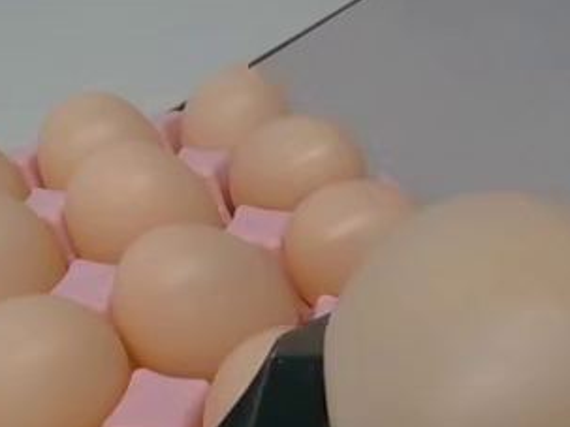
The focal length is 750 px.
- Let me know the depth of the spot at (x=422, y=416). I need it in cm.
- 6.2cm.
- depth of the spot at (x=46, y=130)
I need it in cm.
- It's about 23.5cm away.
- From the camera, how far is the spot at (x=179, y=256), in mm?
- It's 163mm away.
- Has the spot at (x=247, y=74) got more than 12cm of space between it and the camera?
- Yep.
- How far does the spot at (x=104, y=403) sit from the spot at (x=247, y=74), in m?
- The distance is about 0.138m.
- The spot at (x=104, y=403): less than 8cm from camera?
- Nope.
